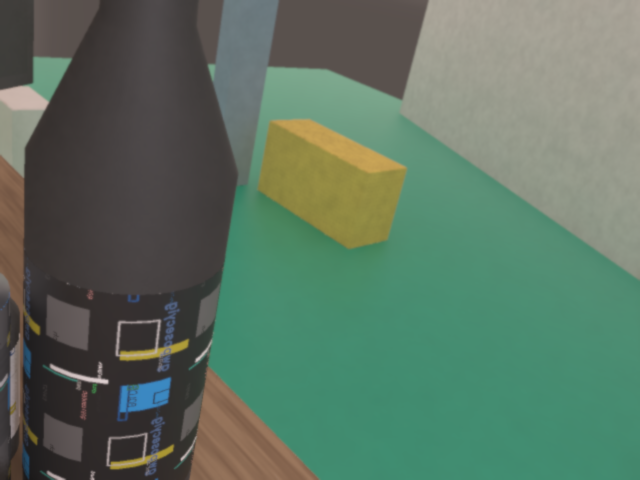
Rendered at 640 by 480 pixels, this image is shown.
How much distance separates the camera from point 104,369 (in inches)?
8.97

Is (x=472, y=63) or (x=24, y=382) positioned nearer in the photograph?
(x=24, y=382)

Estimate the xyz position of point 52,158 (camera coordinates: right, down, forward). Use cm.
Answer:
(-8.6, -2.6, 20.2)

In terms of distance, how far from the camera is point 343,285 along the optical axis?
2.330 metres

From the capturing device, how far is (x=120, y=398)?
0.771 feet

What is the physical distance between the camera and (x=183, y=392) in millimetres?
253

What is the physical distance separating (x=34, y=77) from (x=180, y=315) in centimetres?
421.8

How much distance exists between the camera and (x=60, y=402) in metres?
0.237

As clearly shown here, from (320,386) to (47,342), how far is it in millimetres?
1591

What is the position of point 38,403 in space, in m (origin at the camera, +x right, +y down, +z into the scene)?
(-0.109, 0.064, 0.243)

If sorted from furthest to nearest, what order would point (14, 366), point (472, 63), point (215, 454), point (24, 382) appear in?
1. point (472, 63)
2. point (215, 454)
3. point (14, 366)
4. point (24, 382)

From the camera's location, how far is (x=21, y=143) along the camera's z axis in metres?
2.274

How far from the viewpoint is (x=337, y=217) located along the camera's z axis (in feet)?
8.644

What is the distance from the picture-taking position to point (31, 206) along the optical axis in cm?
21.4

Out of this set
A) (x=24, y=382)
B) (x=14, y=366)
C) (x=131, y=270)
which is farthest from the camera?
(x=14, y=366)

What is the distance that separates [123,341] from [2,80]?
0.420 meters

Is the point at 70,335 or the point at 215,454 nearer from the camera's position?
the point at 70,335

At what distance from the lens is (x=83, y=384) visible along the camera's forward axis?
23.1cm

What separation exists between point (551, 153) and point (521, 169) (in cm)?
25.7

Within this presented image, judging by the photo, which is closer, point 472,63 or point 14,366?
point 14,366

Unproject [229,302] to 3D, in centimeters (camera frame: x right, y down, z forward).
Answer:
(-29.8, 20.6, 206.5)

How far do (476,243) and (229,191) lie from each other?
9.353 feet

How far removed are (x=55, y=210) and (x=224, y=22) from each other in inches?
103.71
